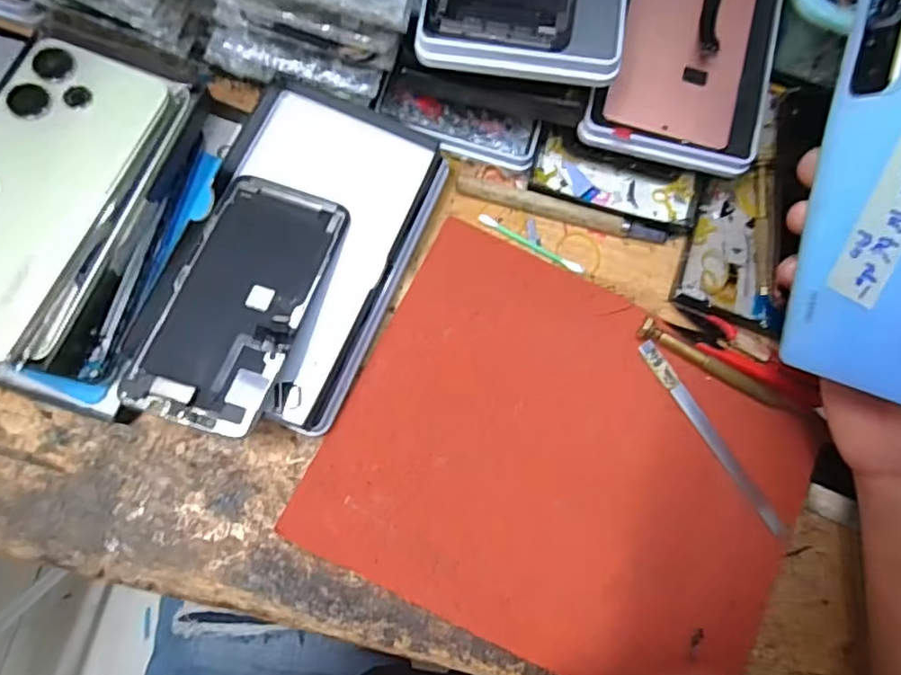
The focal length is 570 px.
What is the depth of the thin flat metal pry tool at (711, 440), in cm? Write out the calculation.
Edges: (641, 342), (785, 538)
Real size across the view: about 13.8 cm
Size in the image = sqrt((785 - 641)^2 + (538 - 342)^2) = 243 px
Depth = focal length * real size / size in the image = 570 * 13.8 / 243 = 32.4 cm
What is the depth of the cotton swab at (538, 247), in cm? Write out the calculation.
Edges: (478, 217), (585, 271)
Real size across the view: about 7.2 cm
Size in the image = sqrt((585 - 478)^2 + (271 - 217)^2) = 120 px
Depth = focal length * real size / size in the image = 570 * 7.2 / 120 = 34.2 cm
